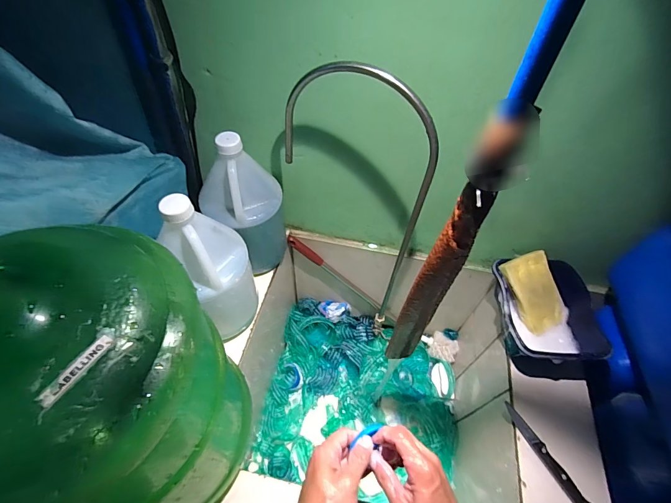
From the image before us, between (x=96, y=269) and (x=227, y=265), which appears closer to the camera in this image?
(x=96, y=269)

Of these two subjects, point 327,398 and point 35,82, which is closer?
point 35,82

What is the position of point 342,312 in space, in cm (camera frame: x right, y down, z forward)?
(2.0, 16.8, 97.1)

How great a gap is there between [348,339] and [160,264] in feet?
2.409

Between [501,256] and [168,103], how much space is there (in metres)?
0.706

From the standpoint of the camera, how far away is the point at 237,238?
0.564 meters

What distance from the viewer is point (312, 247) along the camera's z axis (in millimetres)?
859

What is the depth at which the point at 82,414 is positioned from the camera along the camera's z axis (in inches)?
8.71

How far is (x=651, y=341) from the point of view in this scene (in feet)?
1.794

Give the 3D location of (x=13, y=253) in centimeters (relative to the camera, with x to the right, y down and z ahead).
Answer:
(-25.5, 0.1, 27.6)

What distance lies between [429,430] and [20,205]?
2.977 feet

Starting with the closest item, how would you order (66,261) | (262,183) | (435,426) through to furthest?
(66,261)
(262,183)
(435,426)

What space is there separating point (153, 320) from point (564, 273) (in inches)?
27.80

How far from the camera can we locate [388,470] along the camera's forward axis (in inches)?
15.68

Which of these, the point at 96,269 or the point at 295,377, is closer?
the point at 96,269

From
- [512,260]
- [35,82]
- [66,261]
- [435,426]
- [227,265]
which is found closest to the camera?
[66,261]

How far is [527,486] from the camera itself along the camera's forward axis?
534 mm

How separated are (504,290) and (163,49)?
69.8 centimetres

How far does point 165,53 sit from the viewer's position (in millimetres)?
531

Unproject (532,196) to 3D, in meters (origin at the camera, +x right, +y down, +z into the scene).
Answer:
(0.373, -0.104, 0.661)

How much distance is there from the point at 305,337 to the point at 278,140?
0.564 metres

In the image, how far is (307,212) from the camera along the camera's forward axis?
767mm

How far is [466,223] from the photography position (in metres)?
0.359
